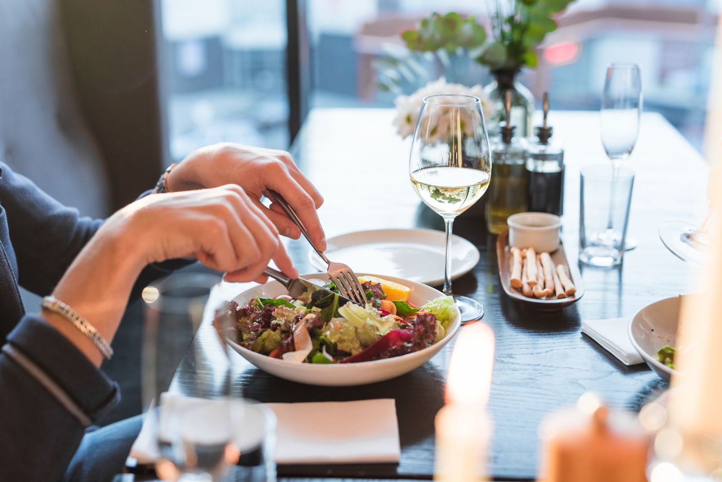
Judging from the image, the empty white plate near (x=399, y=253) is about 0.2 m long.
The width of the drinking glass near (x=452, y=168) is 0.1 m.
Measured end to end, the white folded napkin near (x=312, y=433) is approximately 0.2 m.
